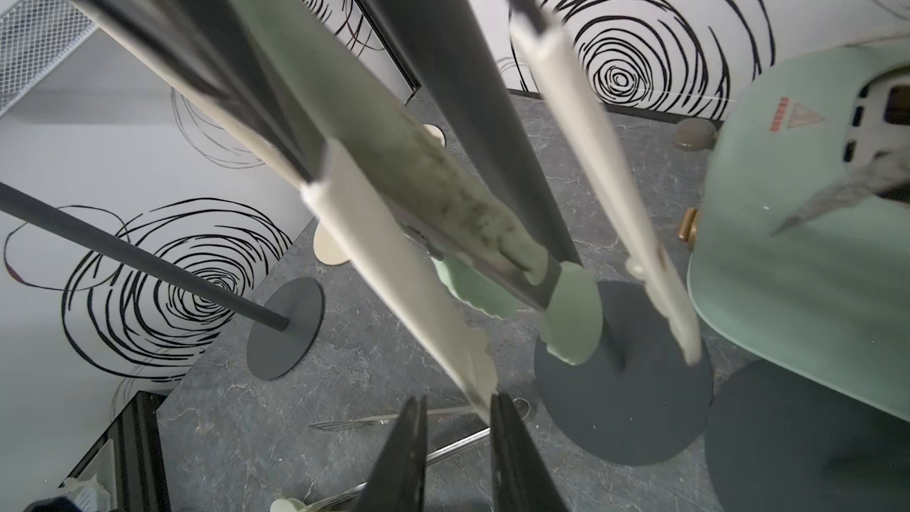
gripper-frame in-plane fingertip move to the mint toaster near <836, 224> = Right by 16.7 centimetres, then up by 1.4 centimetres.
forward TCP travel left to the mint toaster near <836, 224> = 7.5 centimetres.
